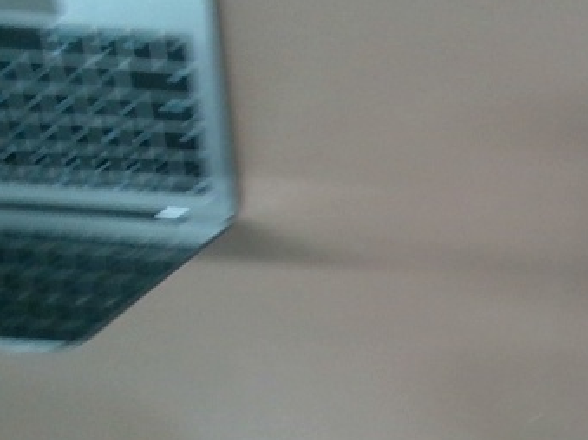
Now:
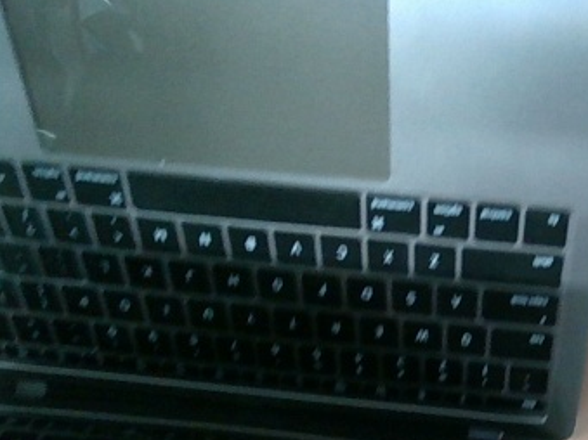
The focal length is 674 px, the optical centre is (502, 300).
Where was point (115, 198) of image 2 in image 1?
out of view
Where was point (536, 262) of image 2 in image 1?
[176, 75]
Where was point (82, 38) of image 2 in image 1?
out of view
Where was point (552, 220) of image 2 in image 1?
[179, 44]
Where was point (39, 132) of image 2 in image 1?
out of view
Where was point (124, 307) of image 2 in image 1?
out of view
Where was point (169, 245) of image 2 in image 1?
out of view
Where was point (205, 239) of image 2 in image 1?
out of view
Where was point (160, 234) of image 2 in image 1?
out of view
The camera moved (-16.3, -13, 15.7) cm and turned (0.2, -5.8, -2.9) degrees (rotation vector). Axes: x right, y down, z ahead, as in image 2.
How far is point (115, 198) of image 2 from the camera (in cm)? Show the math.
In image 1: out of view, so can't triangulate
Estimated depth ≈ 26.4 cm
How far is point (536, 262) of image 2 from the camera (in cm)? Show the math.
In image 1: (176, 75)
Lens distortion: small
With the camera's turn undone = (176, 75) rotated by (-0.2, 5.8, 2.9) degrees = (268, 73)
Parallax in x = 268 − 536 = -268 px
Pixels from centre = 268 − 502 = -234 px
Depth = (focal length × move right − pixels from centre × move ahead) ÷ parallax = (674 × (-16.3) − (-234) × 15.7) ÷ (-268) = (-10986.2 − (-3673.8)) ÷ (-268) = -7312.4 ÷ (-268) = 27.3 cm
